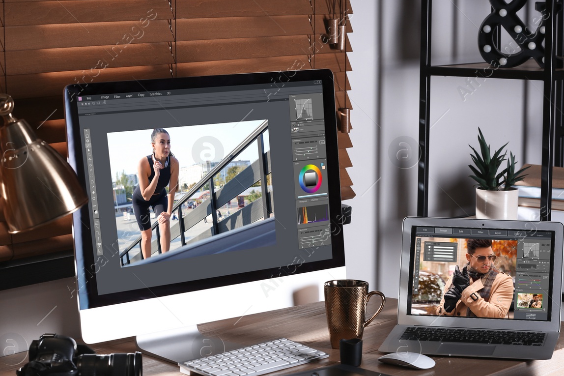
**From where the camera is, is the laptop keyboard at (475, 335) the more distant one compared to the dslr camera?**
yep

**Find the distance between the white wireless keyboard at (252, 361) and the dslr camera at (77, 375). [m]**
0.34 m

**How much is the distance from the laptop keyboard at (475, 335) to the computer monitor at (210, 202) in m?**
0.56 m

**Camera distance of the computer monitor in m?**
2.29 m

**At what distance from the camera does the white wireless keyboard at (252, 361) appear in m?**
2.23 m

